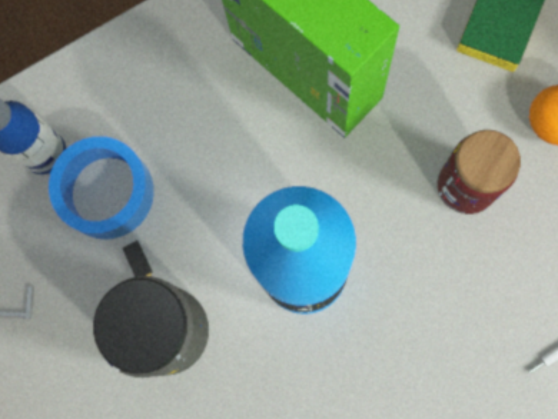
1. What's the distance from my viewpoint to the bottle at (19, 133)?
82.7 cm
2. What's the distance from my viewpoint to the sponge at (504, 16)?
92.5 cm
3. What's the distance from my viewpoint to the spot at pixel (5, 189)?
95.0 cm
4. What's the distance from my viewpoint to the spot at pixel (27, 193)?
94.8 cm
